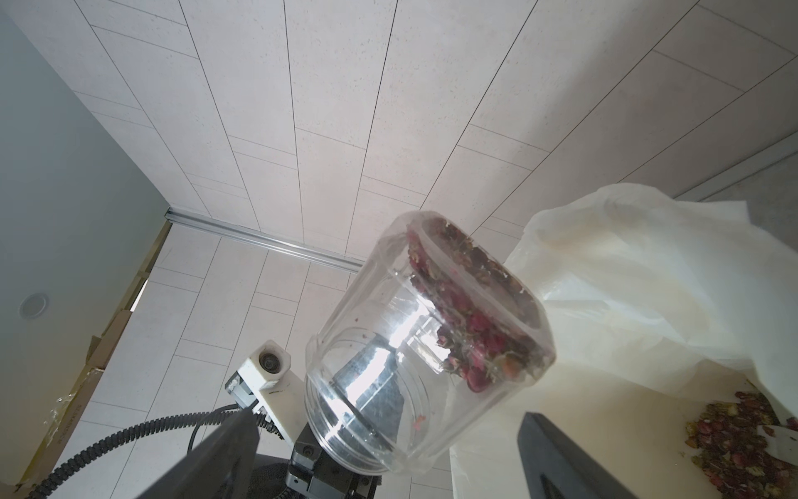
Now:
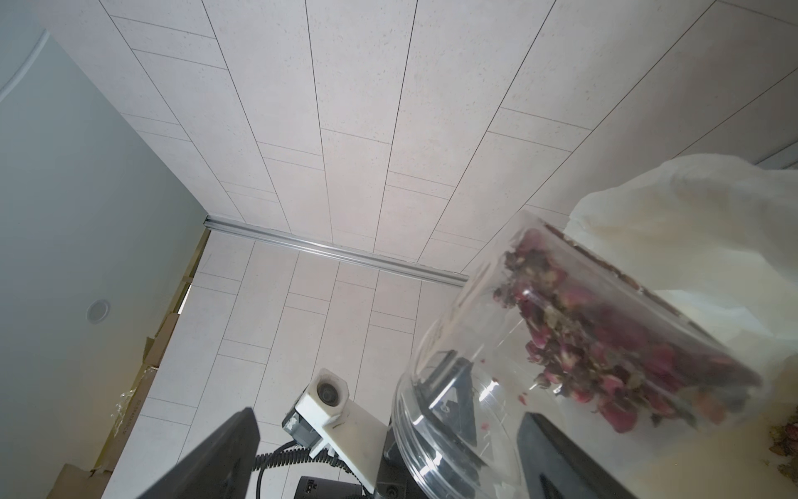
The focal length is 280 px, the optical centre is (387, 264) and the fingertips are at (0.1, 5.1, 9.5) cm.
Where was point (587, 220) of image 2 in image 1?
[539, 234]
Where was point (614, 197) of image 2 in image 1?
[560, 215]
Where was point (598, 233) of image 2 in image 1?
[547, 246]
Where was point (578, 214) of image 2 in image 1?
[531, 228]
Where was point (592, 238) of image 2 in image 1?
[542, 251]
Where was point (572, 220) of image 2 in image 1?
[526, 233]
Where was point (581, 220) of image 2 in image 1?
[534, 233]
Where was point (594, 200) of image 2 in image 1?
[545, 217]
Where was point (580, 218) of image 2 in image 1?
[533, 232]
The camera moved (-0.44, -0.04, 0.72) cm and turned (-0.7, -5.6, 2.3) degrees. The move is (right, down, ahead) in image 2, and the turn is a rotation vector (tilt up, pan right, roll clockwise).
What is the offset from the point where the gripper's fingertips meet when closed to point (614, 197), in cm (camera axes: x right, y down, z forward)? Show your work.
Match in image 1: (560, 215)
Lens distortion: small
Without the rotation = (560, 215) rotated by (0.7, 5.6, -2.3) degrees = (598, 200)
Parallax in x = 598 − 614 = -16 px
Pixels from centre = 598 − 387 = 211 px
Depth = (focal length × move right − pixels from centre × move ahead) / parallax = (280 × (-0.44) − 211 × 0.72) / (-16) = (-123.2 − 151.92) / (-16) = -275.12 / (-16) = 17.2 cm
Right of the camera ≈ 14.0 cm
Down from the camera ≈ -3.9 cm
Offset = (right, down, depth) − fingertips = (14.0, -3.9, 17.2) − (0.1, 5.1, 9.5) = (13.9, -9.0, 7.7) cm
Between the fingers? no
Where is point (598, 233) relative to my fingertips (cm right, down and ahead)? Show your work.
Match in image 1: (547, 246)
Lens distortion: small, but non-square pixels can throw off triangulation
Estimated depth ≈ 18.9 cm
Right of the camera = (x − centre x) × depth / focal length = (598 − 387) × 18.9 / 280 = 14.2 cm
Down from the camera = (y − centre y) × depth / focal length = (233 − 264) × 18.9 / 280 = -2.1 cm
Offset = (right, down, depth) − fingertips = (14.2, -2.1, 18.9) − (0.1, 5.1, 9.5) = (14.1, -7.2, 9.4) cm
Between the fingers? no
